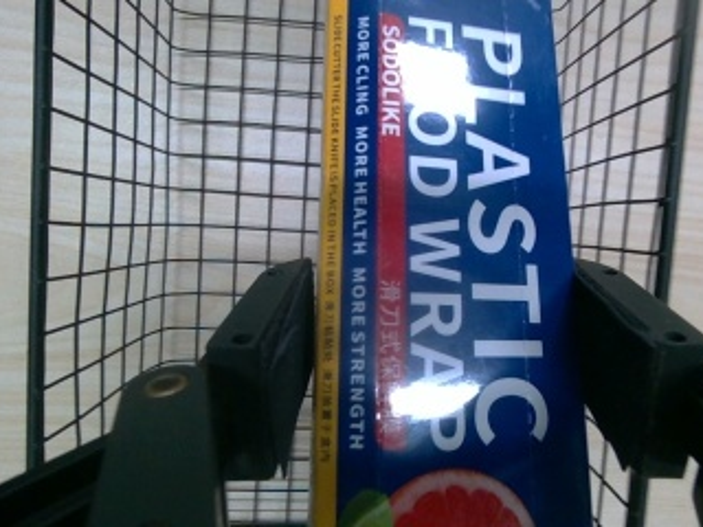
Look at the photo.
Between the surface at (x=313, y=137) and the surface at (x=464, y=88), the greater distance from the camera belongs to the surface at (x=313, y=137).
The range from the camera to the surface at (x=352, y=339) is 8.0 centimeters.
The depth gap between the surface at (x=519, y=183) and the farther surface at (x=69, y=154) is 9.6 centimeters.
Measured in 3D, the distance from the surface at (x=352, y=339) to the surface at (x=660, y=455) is 5.1 centimeters.
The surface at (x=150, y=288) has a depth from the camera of 18.7 centimeters.
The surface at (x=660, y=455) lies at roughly 6.9 centimeters from the camera.
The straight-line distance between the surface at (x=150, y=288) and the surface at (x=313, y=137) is 8.4 centimeters.
